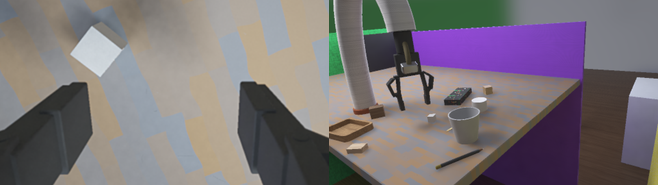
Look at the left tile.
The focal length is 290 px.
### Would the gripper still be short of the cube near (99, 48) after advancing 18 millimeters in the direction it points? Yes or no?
yes

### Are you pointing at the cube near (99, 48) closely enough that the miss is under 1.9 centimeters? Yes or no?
no

